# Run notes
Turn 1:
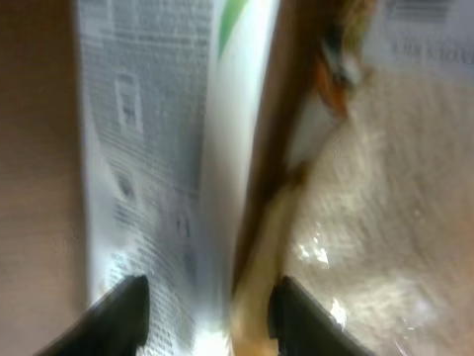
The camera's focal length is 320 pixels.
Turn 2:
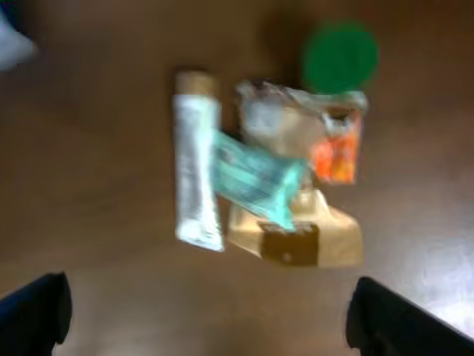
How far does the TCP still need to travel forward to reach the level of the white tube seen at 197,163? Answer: Roughly 0.277 meters
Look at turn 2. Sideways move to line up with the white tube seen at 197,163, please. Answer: Left 0.008 meters
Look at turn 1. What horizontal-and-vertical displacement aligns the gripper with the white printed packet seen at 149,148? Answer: Left 0.020 meters, up 0.030 meters
